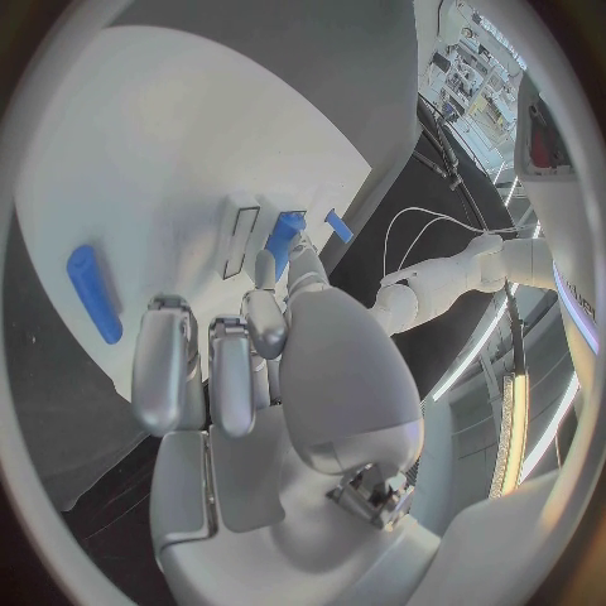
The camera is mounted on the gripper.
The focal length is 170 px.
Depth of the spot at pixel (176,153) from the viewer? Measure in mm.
54 mm
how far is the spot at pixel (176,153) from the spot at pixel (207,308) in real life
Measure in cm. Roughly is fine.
12 cm
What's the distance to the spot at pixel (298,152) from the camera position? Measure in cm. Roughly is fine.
11 cm
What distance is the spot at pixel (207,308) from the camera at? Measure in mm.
157 mm
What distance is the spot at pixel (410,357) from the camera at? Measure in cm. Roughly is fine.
74 cm
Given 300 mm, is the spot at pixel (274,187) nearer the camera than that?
yes
